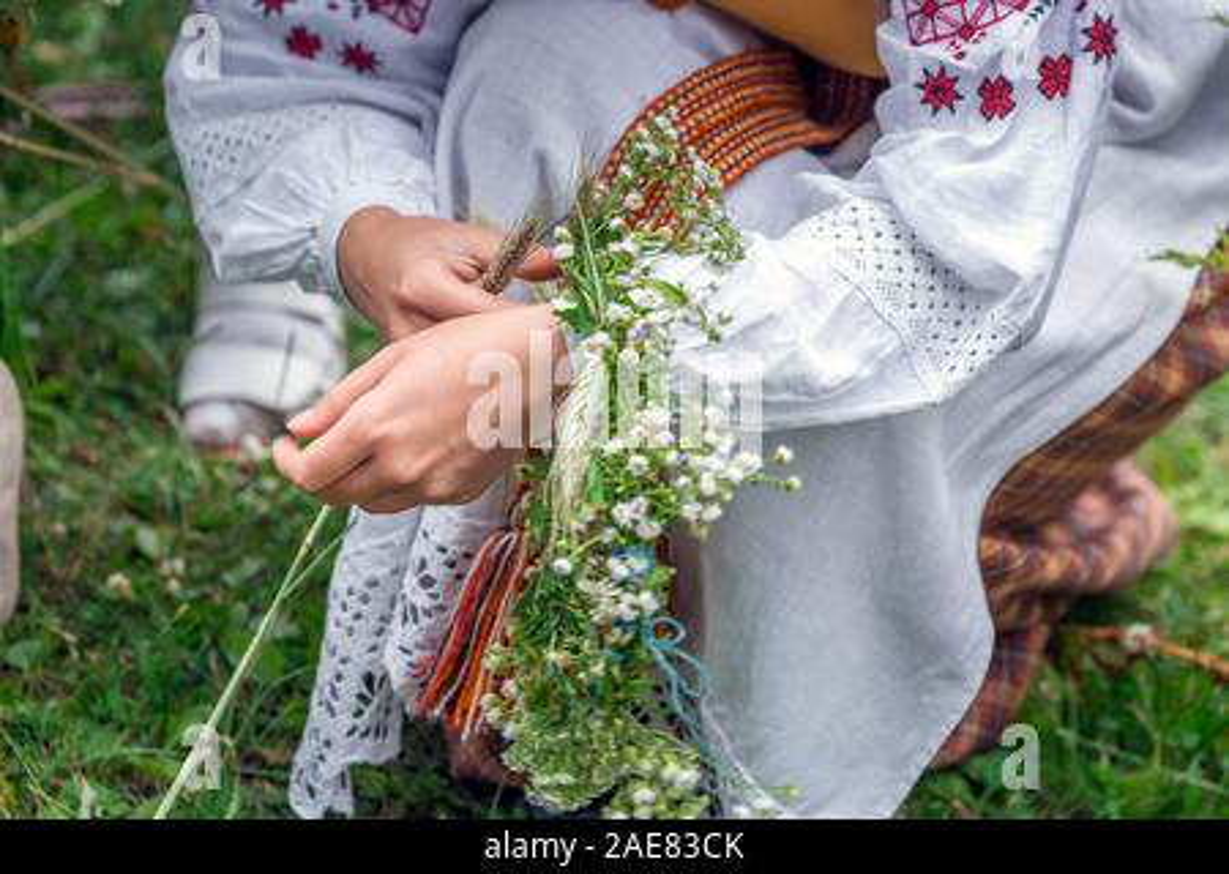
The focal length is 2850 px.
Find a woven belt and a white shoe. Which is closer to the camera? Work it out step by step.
Woven belt: at (757, 110), depth ≈ 149.4 cm
White shoe: at (258, 361), depth ≈ 191.4 cm
Compare the depths: 149.4 < 191.4
Closer to the camera: woven belt
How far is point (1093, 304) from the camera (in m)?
1.492
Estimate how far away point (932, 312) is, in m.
1.373
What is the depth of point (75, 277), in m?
2.028
